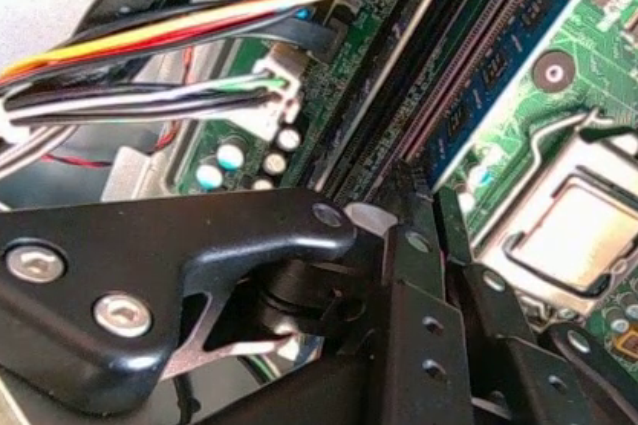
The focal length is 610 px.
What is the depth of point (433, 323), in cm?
9.8
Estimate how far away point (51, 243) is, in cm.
7.9
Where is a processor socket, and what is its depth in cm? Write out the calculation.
Position in the image: (583, 220)
Opposite edges: (528, 295), (632, 158)
Size in the image = √((632 - 528)² + (295 - 158)²) = 172 px
Physical size ≈ 5.6 cm
Distance = focal length × physical size / size in the image = 610 × 5.6 / 172 = 19.9 cm
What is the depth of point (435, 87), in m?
0.17
